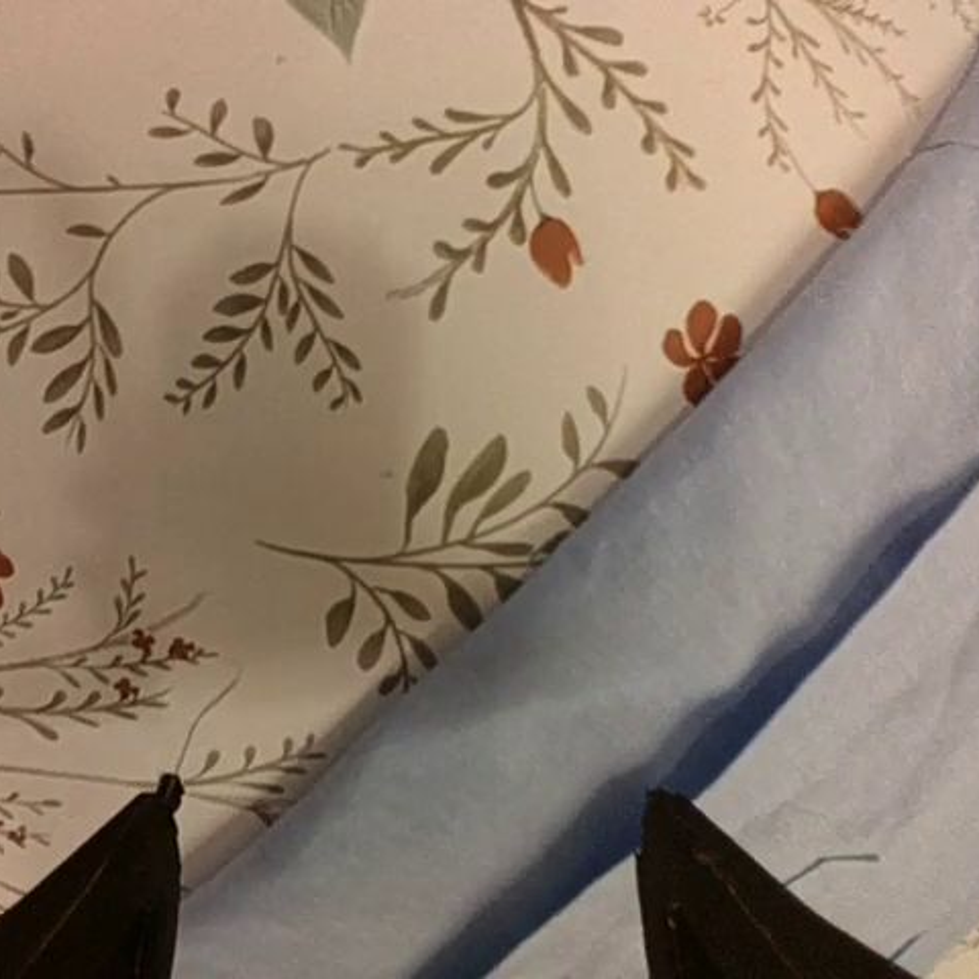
- the cloth located at (x=678, y=621) horizontal side vs hand: right
- the cloth located at (x=678, y=621) approach depth from the fingertips: 3 cm
